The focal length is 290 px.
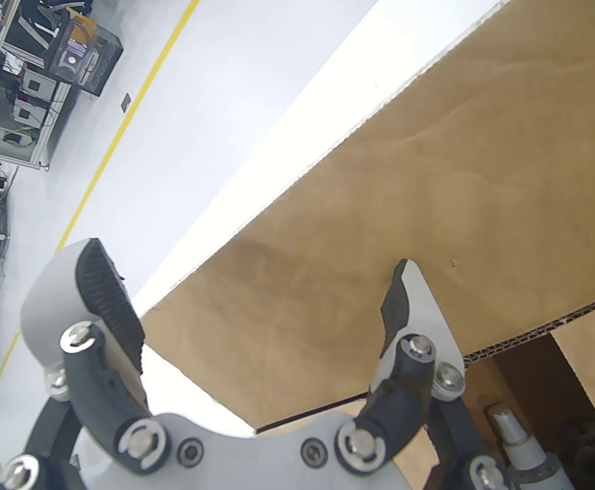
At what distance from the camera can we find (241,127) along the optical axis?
4.392ft

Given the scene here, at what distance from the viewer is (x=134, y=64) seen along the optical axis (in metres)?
1.971

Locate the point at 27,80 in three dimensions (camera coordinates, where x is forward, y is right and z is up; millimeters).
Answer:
(2191, -2398, 1491)

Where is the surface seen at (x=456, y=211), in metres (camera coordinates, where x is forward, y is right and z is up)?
(0.119, 0.060, 0.013)

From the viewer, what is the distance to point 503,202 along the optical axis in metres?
0.116

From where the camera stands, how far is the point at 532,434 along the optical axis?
9.62 inches

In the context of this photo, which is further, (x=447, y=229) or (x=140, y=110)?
(x=140, y=110)

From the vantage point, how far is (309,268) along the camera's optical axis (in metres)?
0.139

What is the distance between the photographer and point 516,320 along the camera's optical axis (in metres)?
0.138

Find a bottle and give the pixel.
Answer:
(536,484)

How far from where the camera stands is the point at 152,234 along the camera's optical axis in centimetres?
162.4

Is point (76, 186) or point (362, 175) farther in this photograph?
point (76, 186)

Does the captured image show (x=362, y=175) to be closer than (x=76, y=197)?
Yes

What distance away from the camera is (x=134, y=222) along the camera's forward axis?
173.1 cm

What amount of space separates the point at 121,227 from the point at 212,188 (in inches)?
34.58

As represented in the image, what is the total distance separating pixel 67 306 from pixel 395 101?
12.4cm

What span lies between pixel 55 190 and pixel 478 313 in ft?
11.529

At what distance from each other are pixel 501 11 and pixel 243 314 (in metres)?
0.157
